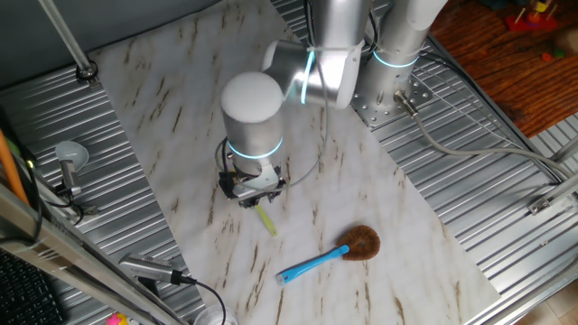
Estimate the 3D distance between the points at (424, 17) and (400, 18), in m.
0.054
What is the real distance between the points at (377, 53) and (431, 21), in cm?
16.0
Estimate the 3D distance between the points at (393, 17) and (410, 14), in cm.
5.6
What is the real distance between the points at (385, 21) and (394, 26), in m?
0.034
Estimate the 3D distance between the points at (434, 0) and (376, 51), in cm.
22.1
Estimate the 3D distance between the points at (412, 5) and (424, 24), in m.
0.087
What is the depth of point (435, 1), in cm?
89.9
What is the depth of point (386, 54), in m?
1.062
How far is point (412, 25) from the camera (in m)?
0.956
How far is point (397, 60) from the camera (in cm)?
106.1
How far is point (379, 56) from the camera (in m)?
1.086
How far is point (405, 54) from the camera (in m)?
1.043
